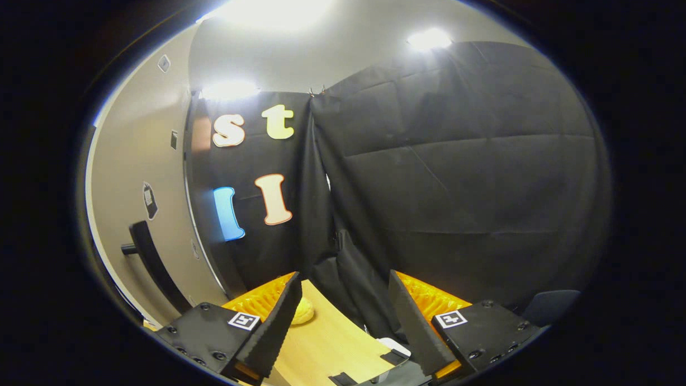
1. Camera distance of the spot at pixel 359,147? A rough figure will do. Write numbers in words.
thirty inches
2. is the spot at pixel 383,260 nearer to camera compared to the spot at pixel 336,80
yes
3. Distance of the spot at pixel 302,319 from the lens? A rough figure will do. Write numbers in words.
eighteen inches
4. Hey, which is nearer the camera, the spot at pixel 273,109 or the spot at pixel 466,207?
the spot at pixel 466,207
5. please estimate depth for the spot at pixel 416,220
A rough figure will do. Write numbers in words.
twenty-three inches
